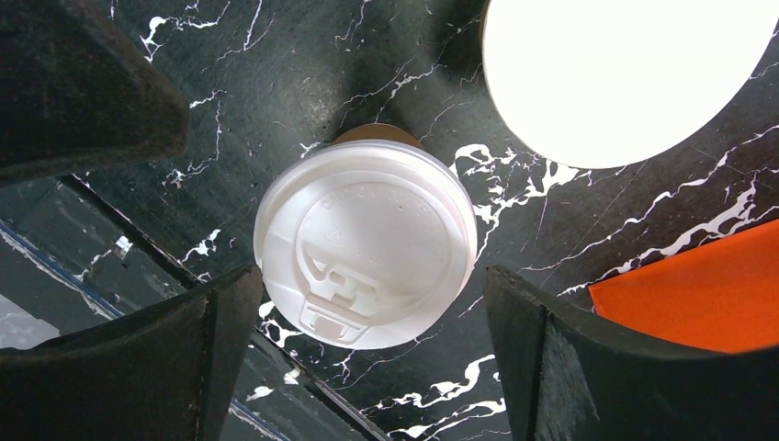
The side of the image the orange block at pixel (699, 299) must move toward to reach the cup is the left.
Camera depth of the orange block at pixel (699, 299) relative to the cup: farther.
Considering only the image's vertical axis, the way the cup lies from the orange block at pixel (699, 299) is up.
